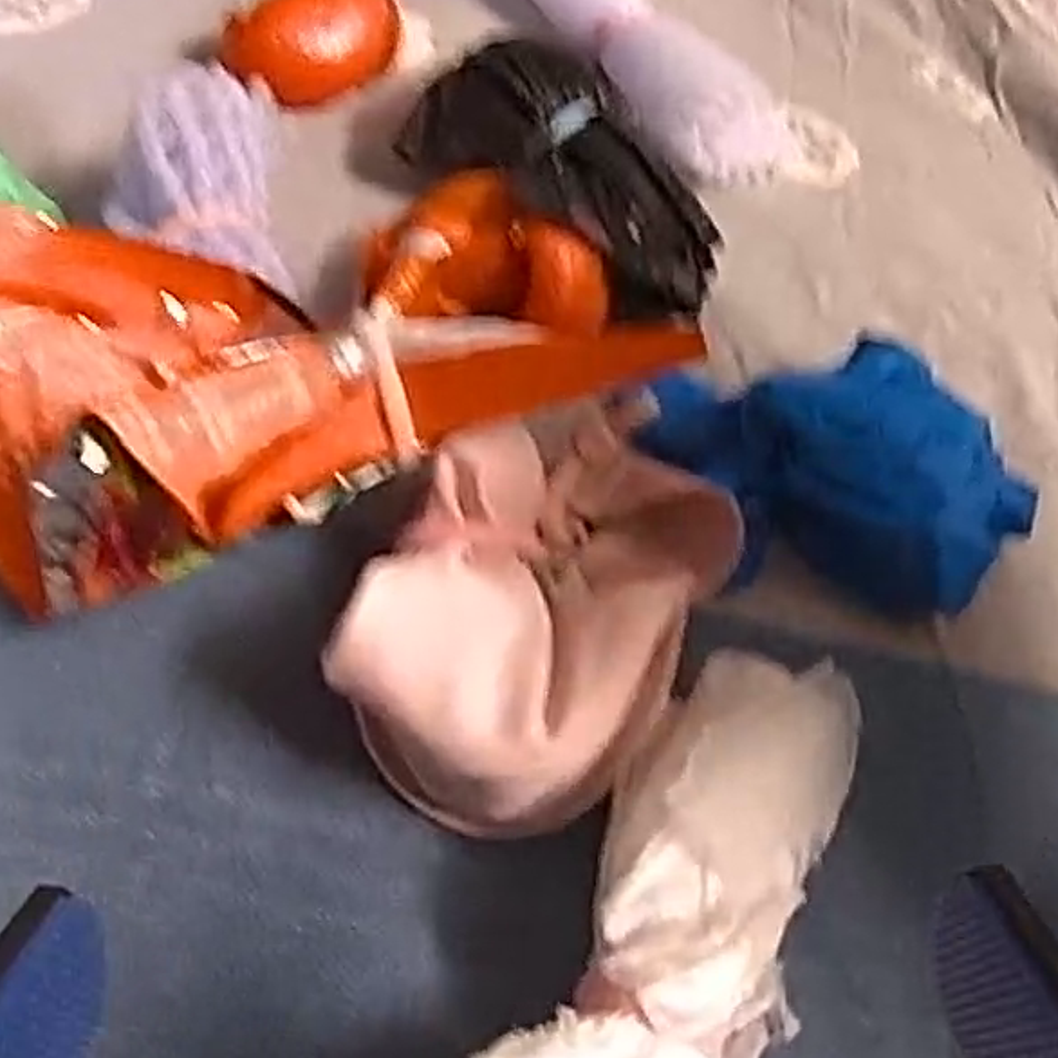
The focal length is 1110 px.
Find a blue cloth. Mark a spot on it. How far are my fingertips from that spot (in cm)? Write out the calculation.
Where the fingertips would meet: pixel (516, 880), depth ≈ 13.1 cm
Blue cloth: pixel (862, 461), depth ≈ 23.7 cm
Forward = object depth − fingertip depth = 23.7 − 13.1 = 10.6 cm
Right of the fingertips ≈ 7.6 cm
Down from the fingertips ≈ -6.3 cm
Distance = √(forward² + right² + down²) = √(10.6² + 7.6² + (-6.3)²) = 14.5 cm
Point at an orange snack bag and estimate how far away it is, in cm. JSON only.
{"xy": [152, 432], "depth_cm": 16.4}
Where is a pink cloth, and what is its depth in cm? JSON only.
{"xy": [520, 627], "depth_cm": 18.3}
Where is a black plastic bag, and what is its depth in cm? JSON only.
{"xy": [567, 174], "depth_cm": 27.2}
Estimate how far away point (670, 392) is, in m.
0.274
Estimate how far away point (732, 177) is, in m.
0.352
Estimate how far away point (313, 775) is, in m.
0.198
